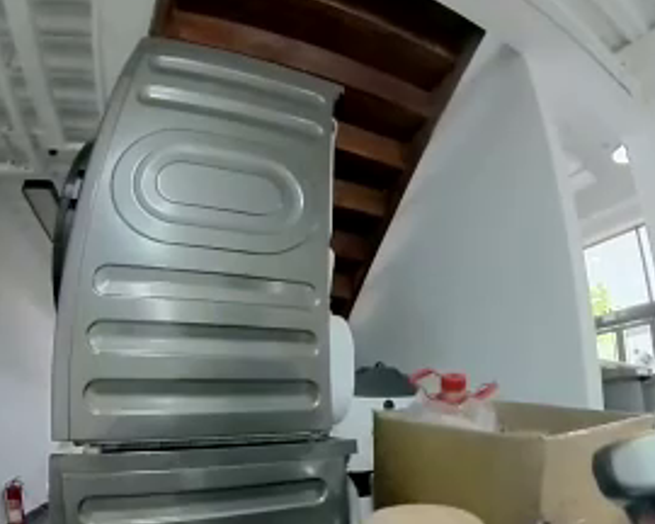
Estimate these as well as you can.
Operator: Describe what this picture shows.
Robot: A stack of grey metal appliances with ribbed side panels stands beneath a wooden staircase in a white room, next to an open cardboard box with a red-capped plastic container showing above its edge.
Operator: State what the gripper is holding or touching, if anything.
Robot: The gripper doesn't appear to be holding or touching anything in view.
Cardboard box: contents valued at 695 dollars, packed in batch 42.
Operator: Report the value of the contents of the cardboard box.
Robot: The contents of the cardboard box are valued at 695 dollars.
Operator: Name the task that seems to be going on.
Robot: Unclear, possibly handling laundry
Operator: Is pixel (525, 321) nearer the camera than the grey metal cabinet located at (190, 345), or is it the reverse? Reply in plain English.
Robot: Out of pixel (525, 321) and the grey metal cabinet located at (190, 345), closest to the camera is the grey metal cabinet located at (190, 345).
